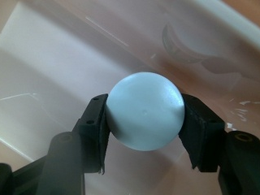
**Which is the more distant of the pale blue ball located at <145, 110> and the spot at pixel <52, 115>?
(A) the pale blue ball located at <145, 110>
(B) the spot at pixel <52, 115>**
(B) the spot at pixel <52, 115>

**From where the camera sits, does the spot at pixel <231, 123> lie nearer than the spot at pixel <151, 114>?
(A) Yes
(B) No**
(B) No

**distance from camera to the spot at pixel <153, 98>?
(A) 8.4 centimeters
(B) 4.6 centimeters**
(A) 8.4 centimeters

**Estimate the distance from the camera to the spot at pixel <167, 165>.
(A) 61.9 centimeters
(B) 9.1 centimeters
(C) 32.6 centimeters
(D) 17.2 centimeters**
(D) 17.2 centimeters

**How far is the pale blue ball located at <145, 110> away from the spot at pixel <10, 124>?
(A) 8.7 centimeters
(B) 15.5 centimeters**
(B) 15.5 centimeters

